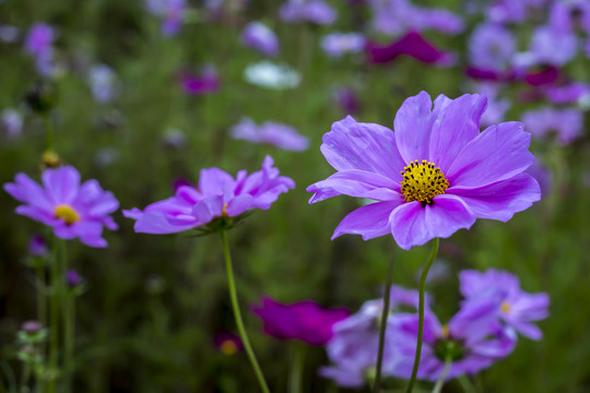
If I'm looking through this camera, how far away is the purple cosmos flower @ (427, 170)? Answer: 11.7in
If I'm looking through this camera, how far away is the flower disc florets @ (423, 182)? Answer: 11.5in
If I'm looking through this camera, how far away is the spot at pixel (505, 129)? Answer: 11.0in
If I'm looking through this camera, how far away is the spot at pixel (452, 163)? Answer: 11.5in
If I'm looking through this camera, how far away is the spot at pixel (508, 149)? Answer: 10.9in
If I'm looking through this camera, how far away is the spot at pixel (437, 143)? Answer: 11.7in
